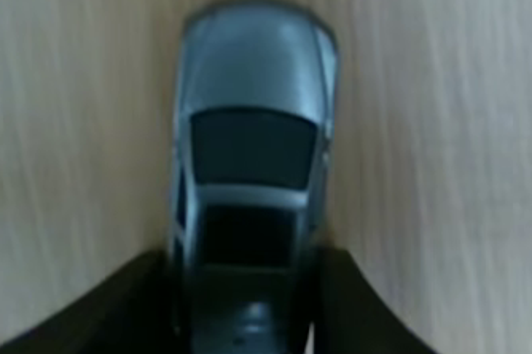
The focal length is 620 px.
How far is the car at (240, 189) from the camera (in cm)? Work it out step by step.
Physical span ≈ 2.4 cm
Endpoints: (172, 185), (323, 195)
Apparent span = √((323 − 172)² + (195 − 185)²) = 151 px
Distance from the camera = focal length × physical span / apparent span = 620 × 2.4 / 151 = 9.9 cm
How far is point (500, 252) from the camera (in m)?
0.121
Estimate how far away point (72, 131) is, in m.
0.105
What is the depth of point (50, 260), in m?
0.111
